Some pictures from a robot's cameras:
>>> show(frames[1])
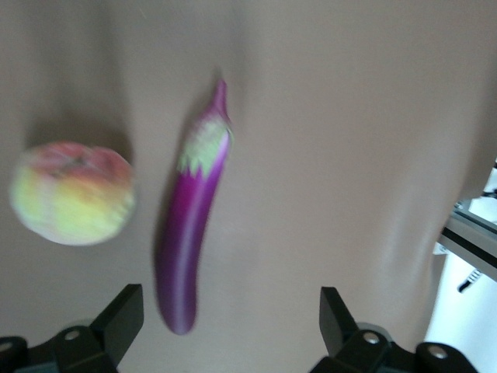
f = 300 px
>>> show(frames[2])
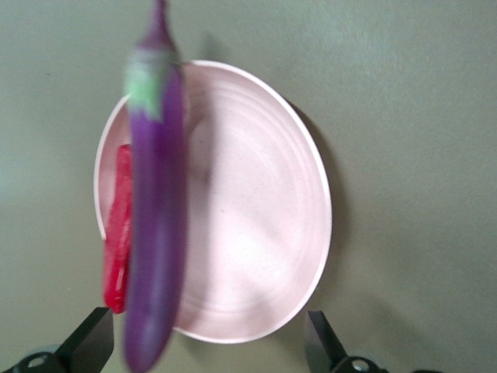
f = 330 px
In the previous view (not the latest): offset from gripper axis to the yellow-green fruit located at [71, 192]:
10.1 centimetres left; 5.9 centimetres up
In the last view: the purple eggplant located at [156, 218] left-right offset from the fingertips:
3.6 centimetres left
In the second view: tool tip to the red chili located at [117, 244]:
11.6 centimetres
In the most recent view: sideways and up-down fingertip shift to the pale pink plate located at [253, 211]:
2.7 centimetres right; 5.2 centimetres up
